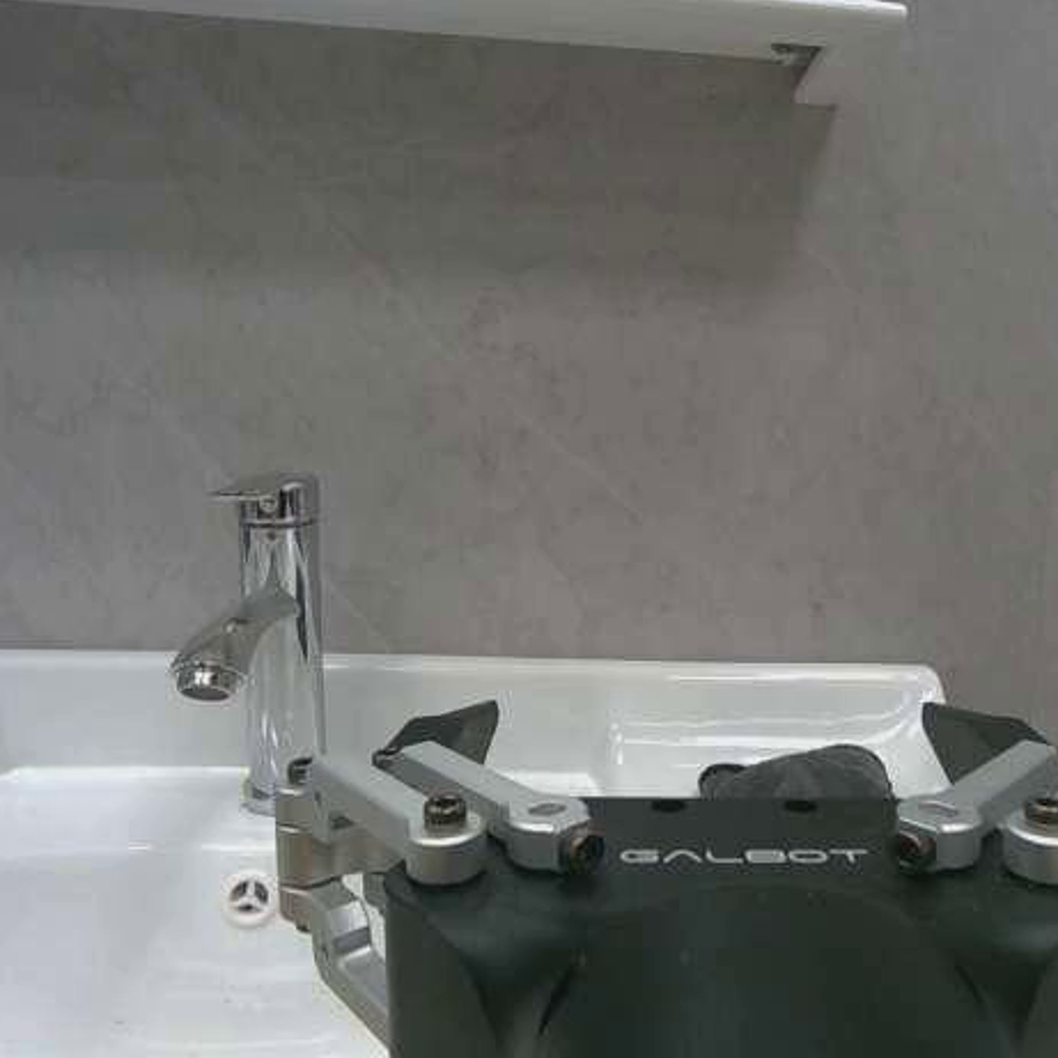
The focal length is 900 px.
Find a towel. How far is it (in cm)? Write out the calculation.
Pixel: (797, 776)
Edges: (705, 772), (887, 772)
Size in pixels = 887 - 705 = 182 px
Physical size ≈ 10.6 cm
Distance from the camera = focal length × physical size / size in pixels = 900 × 10.6 / 182 = 52.4 cm
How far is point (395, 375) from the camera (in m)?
0.564
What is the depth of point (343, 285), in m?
0.555
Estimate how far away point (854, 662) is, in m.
0.616
